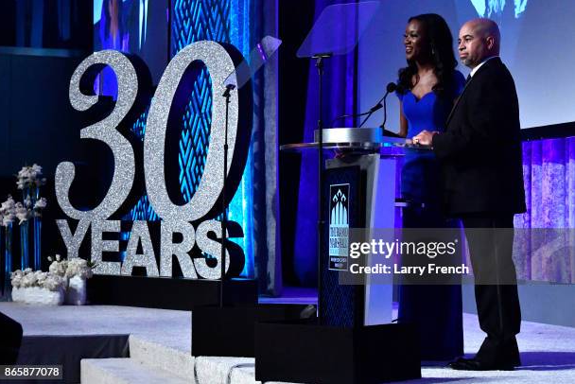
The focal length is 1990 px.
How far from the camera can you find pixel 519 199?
6.30 metres

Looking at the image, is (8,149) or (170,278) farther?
(8,149)

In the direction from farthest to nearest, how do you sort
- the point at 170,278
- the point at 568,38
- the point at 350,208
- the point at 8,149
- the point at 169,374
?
the point at 8,149, the point at 170,278, the point at 568,38, the point at 169,374, the point at 350,208

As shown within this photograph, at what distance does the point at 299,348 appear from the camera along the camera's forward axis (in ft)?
19.4

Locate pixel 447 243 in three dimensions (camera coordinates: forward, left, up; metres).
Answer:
(6.95, -0.56, -0.18)

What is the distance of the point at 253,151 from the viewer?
50.3 feet

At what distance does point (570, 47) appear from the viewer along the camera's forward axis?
401 inches

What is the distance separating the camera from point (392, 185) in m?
6.29

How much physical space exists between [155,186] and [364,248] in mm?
6979

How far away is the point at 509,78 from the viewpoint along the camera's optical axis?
6293 millimetres

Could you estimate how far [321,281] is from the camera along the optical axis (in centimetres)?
618

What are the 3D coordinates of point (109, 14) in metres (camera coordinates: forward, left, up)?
(19.09, 1.71, 1.71)

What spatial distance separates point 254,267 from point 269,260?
0.13m

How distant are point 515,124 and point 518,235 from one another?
5.09m

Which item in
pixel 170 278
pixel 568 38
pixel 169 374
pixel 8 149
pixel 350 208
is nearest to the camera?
pixel 350 208

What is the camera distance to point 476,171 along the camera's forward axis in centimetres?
629

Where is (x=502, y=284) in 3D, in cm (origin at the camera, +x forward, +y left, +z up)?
(625, -68, -29)

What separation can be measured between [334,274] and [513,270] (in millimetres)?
605

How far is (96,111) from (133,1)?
17.6 feet

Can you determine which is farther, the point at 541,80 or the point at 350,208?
the point at 541,80

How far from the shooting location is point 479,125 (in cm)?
620

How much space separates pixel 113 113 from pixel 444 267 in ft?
21.9

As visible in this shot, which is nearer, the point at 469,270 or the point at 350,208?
the point at 350,208
